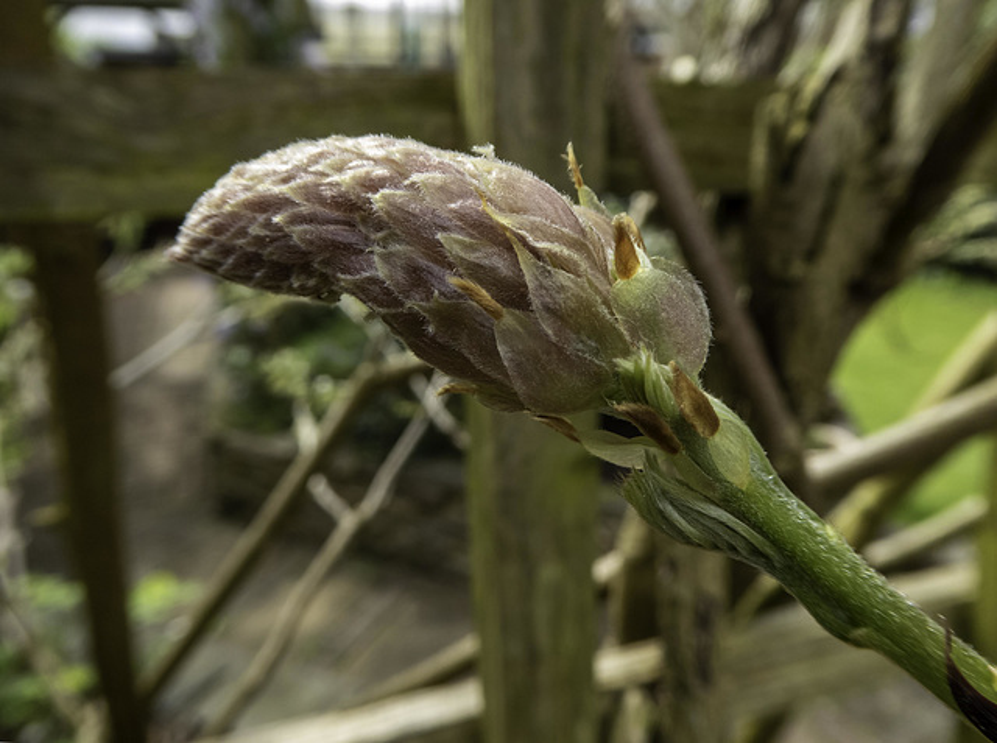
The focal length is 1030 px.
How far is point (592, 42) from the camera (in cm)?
18.7
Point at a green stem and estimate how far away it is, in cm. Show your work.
Location: (852, 589)
Edges: (734, 496), (993, 689)
Size in the image = sqrt((993 - 734)^2 + (689 - 496)^2) = 323 px
Real size ≈ 3.0 cm
Distance = focal length * real size / size in the image = 1030 * 3.0 / 323 = 9.6 cm
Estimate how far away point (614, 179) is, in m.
0.219
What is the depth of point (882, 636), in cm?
9.6
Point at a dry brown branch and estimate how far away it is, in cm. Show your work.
Location: (278, 507)
Edges: (144, 697), (399, 354)
Size in the image = sqrt((399 - 144)^2 + (697 - 354)^2) = 427 px
Real size ≈ 12.5 cm
Distance = focal length * real size / size in the image = 1030 * 12.5 / 427 = 30.2 cm
